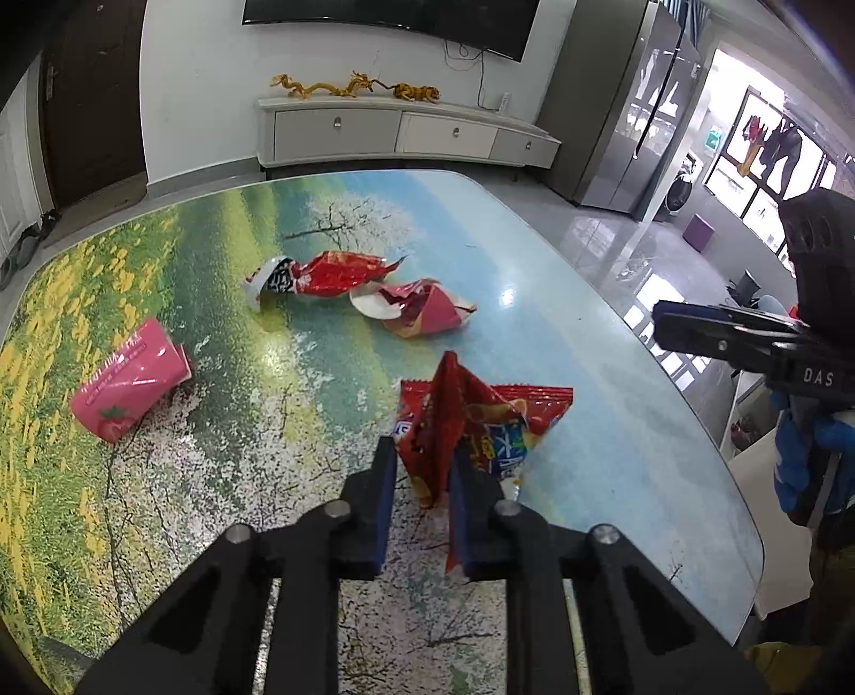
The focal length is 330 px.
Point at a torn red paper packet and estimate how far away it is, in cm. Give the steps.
Position in the image: (417, 307)
Endpoints: (360, 312), (474, 304)
Size in pixels = √((474 - 360)² + (312 - 304)²) = 114 px
Actual size ≈ 6.6 cm
Distance = focal length × actual size / size in pixels = 330 × 6.6 / 114 = 19.1 cm
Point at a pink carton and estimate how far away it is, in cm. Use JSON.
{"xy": [147, 365], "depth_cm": 11.3}
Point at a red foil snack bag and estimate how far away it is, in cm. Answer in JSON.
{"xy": [500, 423], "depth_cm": 11.4}
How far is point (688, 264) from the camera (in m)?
2.03
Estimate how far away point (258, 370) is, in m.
0.16
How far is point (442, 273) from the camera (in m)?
0.24
